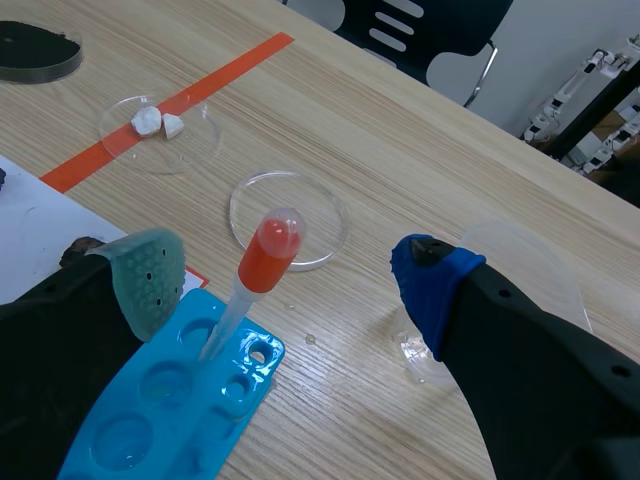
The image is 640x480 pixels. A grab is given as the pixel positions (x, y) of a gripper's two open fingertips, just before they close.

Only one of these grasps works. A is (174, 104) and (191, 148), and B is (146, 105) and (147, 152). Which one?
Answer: B

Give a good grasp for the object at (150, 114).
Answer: [[137, 155], [164, 105]]

